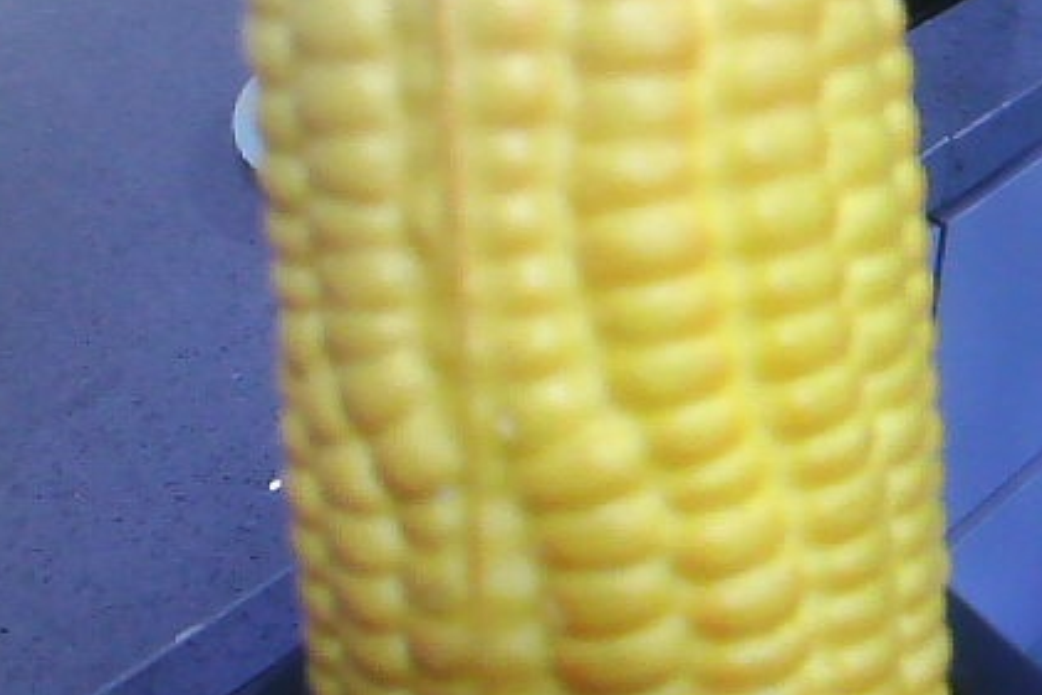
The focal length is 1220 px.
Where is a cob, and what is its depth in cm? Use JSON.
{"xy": [592, 171], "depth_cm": 7.0}
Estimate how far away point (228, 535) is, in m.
0.46
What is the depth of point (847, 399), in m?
0.08
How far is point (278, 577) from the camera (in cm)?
44.6
